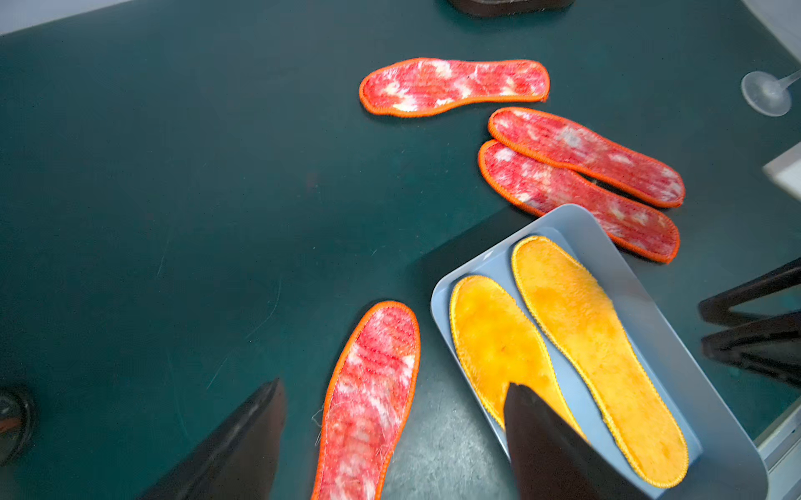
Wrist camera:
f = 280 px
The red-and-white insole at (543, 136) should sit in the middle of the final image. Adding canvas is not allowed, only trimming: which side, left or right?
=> left
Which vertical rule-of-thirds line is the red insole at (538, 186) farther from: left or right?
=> left
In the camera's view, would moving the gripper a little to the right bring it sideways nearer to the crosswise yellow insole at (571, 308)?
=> yes
